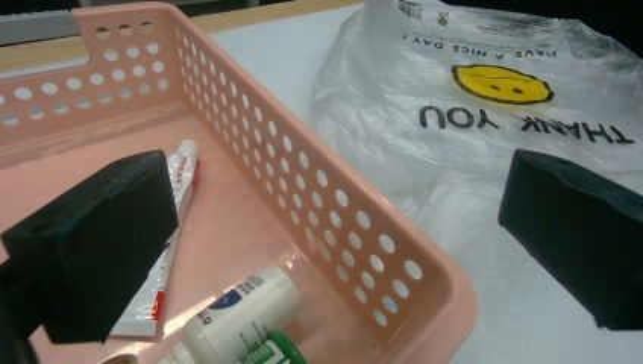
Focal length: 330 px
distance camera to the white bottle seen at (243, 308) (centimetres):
15
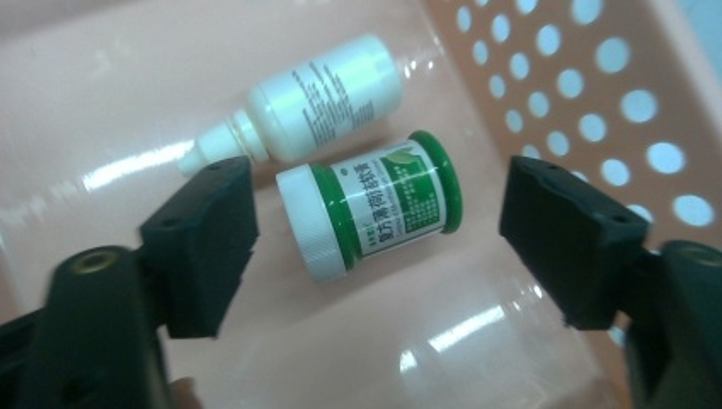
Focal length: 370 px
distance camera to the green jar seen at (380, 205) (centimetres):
12
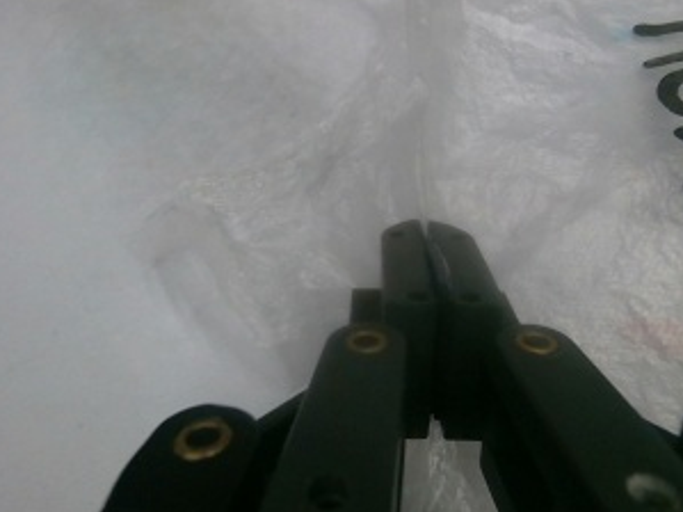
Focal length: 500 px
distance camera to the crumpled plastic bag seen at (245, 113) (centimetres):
14
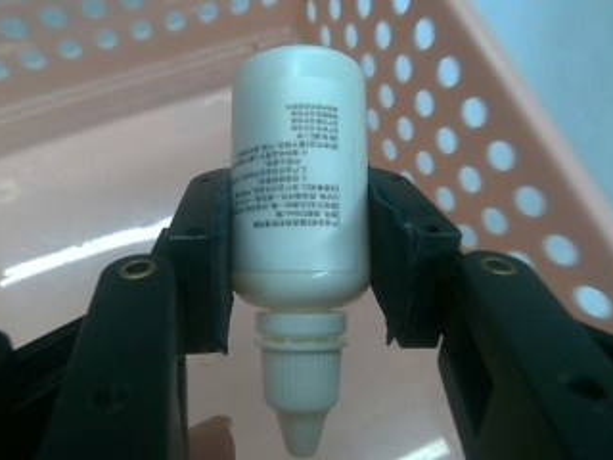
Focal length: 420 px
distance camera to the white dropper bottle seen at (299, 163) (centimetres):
9
